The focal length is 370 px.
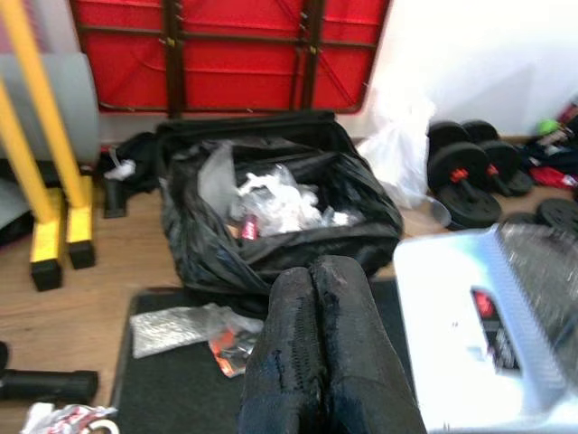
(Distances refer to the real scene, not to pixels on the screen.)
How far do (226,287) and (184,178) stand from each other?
24.5 cm

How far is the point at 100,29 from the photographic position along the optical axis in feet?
3.023

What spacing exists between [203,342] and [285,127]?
1.775 feet

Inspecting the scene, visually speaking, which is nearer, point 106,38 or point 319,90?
point 106,38

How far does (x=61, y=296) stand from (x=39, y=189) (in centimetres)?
25.9

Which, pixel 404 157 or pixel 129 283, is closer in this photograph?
pixel 129 283

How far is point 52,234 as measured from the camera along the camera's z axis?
2.881 ft

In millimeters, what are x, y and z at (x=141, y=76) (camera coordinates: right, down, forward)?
(-433, -394, 1019)

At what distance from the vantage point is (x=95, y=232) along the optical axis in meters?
0.974

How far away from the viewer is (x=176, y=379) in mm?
692

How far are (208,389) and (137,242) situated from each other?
460 mm

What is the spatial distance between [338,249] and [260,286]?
0.657 ft

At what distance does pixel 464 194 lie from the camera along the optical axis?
119.2cm

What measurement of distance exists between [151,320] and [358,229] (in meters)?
0.473

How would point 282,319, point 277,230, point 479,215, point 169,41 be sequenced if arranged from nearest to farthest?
point 282,319 < point 277,230 < point 169,41 < point 479,215

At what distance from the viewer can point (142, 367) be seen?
0.702 meters

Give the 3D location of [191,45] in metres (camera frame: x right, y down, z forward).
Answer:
(-0.285, -0.473, 1.003)

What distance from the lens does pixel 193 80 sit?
1063mm

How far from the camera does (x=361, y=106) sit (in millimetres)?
1255

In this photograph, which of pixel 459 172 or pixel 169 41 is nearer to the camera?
pixel 169 41

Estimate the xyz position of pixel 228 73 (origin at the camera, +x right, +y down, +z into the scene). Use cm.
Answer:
(-19.8, -42.3, 107.7)

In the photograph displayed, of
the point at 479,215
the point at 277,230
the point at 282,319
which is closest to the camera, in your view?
the point at 282,319

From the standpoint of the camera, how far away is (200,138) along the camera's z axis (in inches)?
33.73
